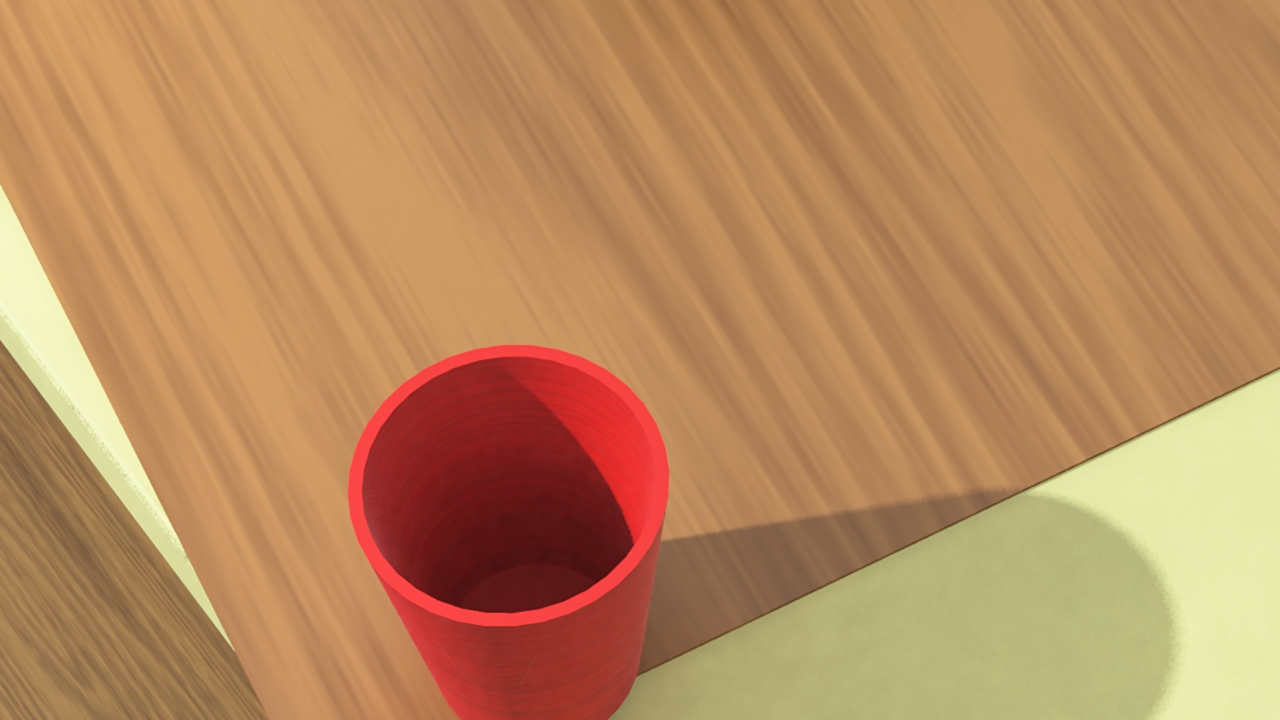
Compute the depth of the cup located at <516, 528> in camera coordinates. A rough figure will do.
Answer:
Depth: 84 centimeters.
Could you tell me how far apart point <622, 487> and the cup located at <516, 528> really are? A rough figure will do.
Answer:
Roughly 4 centimeters.
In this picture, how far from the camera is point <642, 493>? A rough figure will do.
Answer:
It's 80 centimeters away.
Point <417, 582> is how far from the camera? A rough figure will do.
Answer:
82 centimeters or so.
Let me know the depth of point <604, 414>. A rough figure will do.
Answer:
Around 80 centimeters.
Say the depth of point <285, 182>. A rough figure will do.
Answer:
Point <285, 182> sits about 92 centimeters away.
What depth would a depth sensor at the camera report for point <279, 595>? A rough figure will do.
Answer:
The depth is 86 centimeters.
